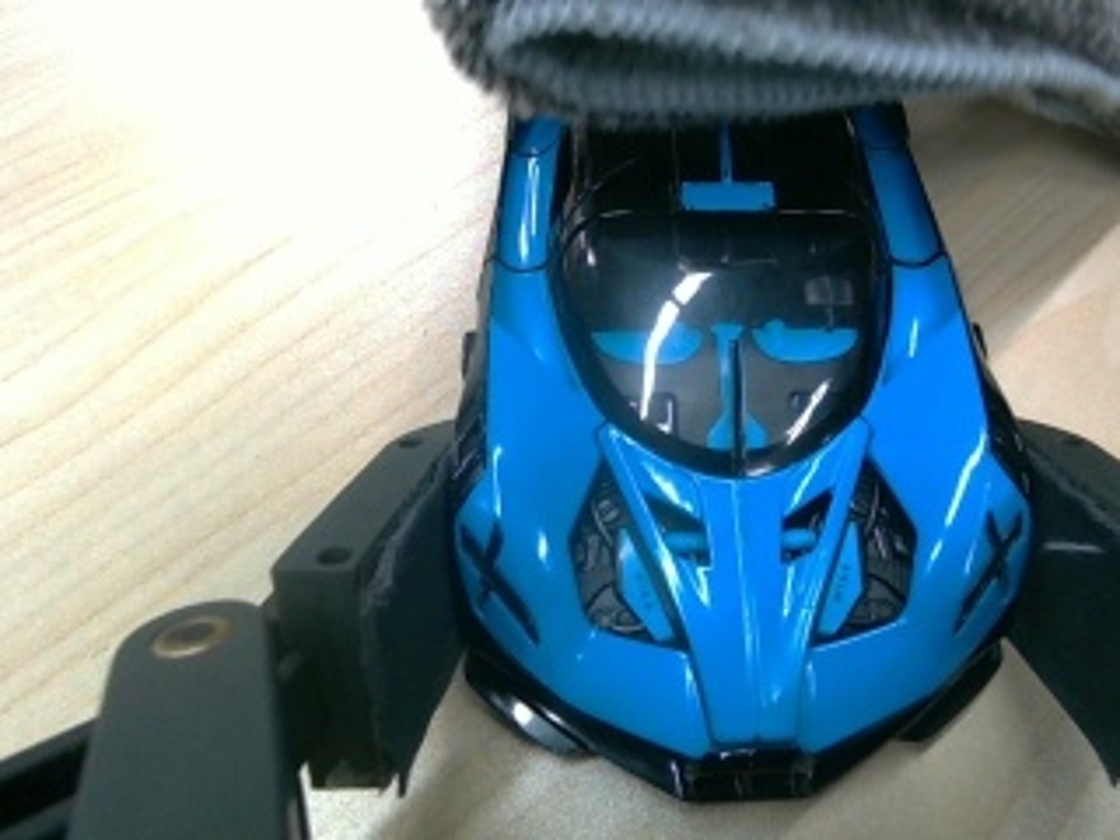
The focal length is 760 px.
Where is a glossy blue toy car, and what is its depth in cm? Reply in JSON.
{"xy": [743, 470], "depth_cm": 8.0}
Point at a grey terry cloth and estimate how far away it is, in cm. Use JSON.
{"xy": [1114, 64], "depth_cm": 11.7}
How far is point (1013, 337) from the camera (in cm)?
12.6
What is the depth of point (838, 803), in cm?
9.1
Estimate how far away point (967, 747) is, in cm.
9.4
